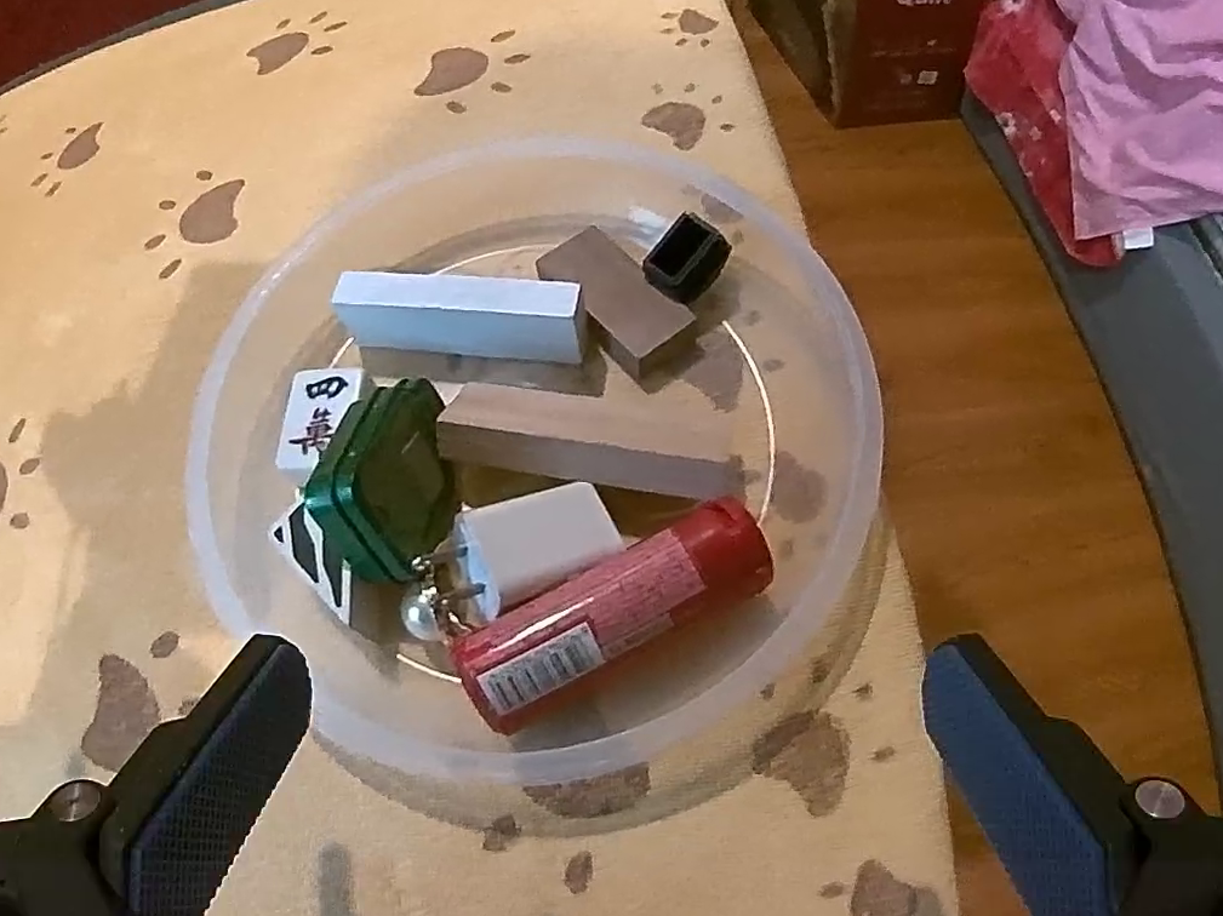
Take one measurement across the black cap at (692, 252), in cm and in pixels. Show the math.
Real span ≈ 3.1 cm
Edges: (660, 291), (716, 226)
Span in pixels = sqrt((716 - 660)^2 + (291 - 226)^2) = 86 px
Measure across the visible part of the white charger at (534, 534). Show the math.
Real span ≈ 4.6 cm
Edges: (464, 572), (600, 500)
Span in pixels = sqrt((600 - 464)^2 + (572 - 500)^2) = 154 px
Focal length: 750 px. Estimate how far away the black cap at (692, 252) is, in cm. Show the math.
Distance from the camera = focal length * real span / span in pixels = 750 * 3.1 / 86 = 27.0 cm
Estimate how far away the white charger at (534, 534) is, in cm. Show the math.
Distance from the camera = focal length * real span / span in pixels = 750 * 4.6 / 154 = 22.4 cm
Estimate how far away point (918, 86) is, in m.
1.265
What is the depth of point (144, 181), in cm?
33.8
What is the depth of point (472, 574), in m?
0.204
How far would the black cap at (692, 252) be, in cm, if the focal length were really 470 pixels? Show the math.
Distance from the camera = focal length * real span / span in pixels = 470 * 3.1 / 86 = 16.9 cm
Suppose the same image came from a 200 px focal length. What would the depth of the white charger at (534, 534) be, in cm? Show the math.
Distance from the camera = focal length * real span / span in pixels = 200 * 4.6 / 154 = 6.0 cm
